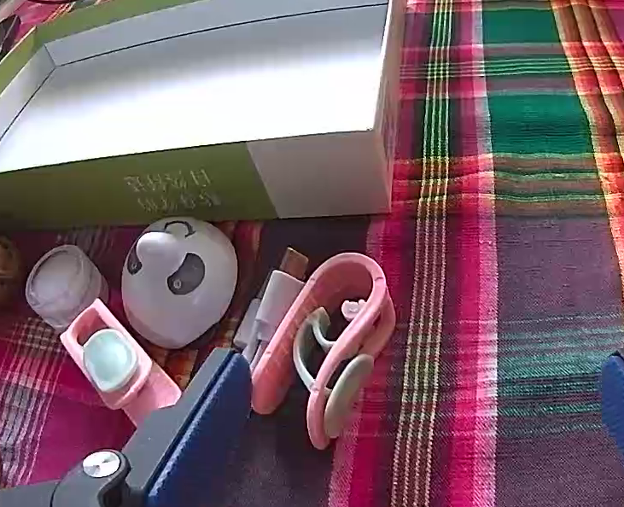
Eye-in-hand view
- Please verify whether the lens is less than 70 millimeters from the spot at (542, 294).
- No.
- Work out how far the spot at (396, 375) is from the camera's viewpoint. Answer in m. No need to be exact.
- 0.13 meters.
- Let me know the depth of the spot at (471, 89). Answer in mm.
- 194 millimeters.
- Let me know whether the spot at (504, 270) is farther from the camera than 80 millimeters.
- Yes.
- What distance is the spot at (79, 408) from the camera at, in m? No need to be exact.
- 0.15 meters.
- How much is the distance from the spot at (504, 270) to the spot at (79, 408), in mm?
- 139 millimeters.
